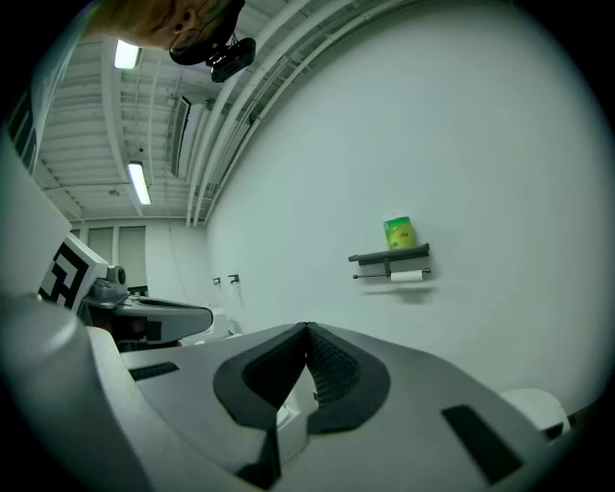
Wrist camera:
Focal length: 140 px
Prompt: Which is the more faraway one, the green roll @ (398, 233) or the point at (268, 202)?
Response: point at (268, 202)

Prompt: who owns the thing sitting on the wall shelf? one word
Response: Unknown

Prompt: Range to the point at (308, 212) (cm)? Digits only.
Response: 82

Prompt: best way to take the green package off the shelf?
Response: Grip its sides gently, lift straight up

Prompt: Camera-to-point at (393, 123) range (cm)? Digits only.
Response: 45

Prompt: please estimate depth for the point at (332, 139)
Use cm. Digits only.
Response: 67

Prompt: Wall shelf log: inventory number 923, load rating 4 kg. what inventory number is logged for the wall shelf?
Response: The wall shelf's inventory number is 923.

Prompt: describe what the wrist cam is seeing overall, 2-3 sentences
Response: A fisheye view past the gripper's jaws toward a plain white wall, with a small dark shelf holding a green package above a white roll on a bar. Pipes and lit fixtures run along the ceiling, and part of a person's head with a head-mounted device shows at the top. On the left there's some equipment with a black-and-white marker pattern.

